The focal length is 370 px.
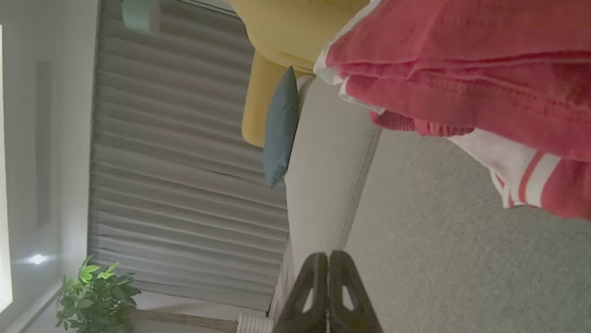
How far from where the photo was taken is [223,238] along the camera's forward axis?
13.392 ft

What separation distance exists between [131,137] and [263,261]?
1823 mm

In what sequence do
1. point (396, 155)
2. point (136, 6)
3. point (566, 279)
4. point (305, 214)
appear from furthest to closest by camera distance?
point (136, 6), point (305, 214), point (396, 155), point (566, 279)

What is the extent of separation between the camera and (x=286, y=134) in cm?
175.9

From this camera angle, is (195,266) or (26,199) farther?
(195,266)

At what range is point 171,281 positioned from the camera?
417.9 centimetres

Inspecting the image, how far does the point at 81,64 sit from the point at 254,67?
68.59 inches

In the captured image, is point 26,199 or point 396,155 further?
point 26,199

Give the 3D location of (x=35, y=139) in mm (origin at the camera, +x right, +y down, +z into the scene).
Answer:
(-2254, -217, 3478)

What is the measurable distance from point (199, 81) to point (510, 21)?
3837 mm

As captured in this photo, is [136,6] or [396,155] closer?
[396,155]

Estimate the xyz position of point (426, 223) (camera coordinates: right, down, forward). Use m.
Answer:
(0.089, 0.038, 0.247)

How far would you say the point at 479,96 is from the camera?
0.14m

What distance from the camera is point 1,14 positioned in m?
2.91

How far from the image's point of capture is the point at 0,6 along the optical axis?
9.449 ft

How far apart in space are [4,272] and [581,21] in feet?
13.56

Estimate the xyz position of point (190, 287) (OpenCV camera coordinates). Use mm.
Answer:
(-1204, 1376, 4206)

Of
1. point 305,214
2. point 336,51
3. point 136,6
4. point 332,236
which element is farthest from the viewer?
point 136,6

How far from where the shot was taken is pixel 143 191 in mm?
3943

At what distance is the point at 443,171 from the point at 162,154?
3899 mm

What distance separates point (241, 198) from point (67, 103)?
1777 mm

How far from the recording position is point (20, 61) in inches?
124.78

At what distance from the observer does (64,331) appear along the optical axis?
11.066 ft
